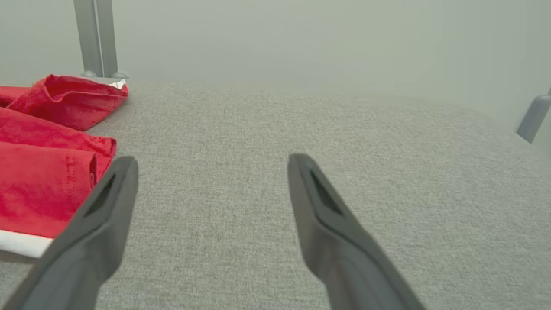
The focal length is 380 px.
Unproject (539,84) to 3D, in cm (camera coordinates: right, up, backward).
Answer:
(56.6, 15.6, -93.0)

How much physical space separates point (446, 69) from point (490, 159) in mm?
532

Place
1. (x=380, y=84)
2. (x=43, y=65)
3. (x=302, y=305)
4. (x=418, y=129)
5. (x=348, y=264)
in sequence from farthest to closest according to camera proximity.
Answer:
(x=380, y=84) → (x=43, y=65) → (x=418, y=129) → (x=302, y=305) → (x=348, y=264)

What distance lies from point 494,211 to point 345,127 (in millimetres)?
142

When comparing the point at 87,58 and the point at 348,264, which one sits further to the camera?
the point at 87,58

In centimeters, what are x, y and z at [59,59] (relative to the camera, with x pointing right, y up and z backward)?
(-45.7, 20.3, -72.6)

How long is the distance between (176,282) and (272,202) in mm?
96

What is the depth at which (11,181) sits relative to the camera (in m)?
0.221

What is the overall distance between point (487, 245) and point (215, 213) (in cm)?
18.9

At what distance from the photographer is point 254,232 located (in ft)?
0.843

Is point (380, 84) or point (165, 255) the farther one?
point (380, 84)

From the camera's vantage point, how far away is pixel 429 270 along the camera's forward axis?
0.861 feet

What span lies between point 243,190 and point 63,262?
8.75 inches

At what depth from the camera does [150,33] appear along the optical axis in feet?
2.391

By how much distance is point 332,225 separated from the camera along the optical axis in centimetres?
8.6

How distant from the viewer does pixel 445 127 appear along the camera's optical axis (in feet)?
1.468

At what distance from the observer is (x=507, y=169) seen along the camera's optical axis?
0.391 meters

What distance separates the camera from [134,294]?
0.203m

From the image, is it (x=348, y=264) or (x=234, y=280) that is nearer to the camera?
(x=348, y=264)

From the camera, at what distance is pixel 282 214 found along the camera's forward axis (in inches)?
10.90

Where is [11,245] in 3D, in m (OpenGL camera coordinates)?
(-0.151, -0.053, -0.194)

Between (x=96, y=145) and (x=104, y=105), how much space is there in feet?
0.226

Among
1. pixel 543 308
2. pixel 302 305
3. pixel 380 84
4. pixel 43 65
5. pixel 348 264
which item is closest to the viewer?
pixel 348 264
